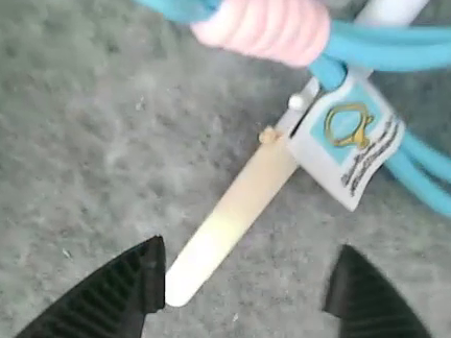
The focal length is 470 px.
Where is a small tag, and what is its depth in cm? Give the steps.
Position in the image: (350, 131)
Opposite edges: (317, 180), (379, 92)
Size in pixels = √((379 − 317)² + (180 − 92)²) = 108 px
Physical size ≈ 2.8 cm
Depth = focal length × physical size / size in pixels = 470 × 2.8 / 108 = 12.2 cm
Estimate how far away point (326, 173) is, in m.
0.13
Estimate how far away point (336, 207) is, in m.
0.15
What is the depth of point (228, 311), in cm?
16.6
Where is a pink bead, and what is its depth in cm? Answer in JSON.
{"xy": [266, 20], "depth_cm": 9.1}
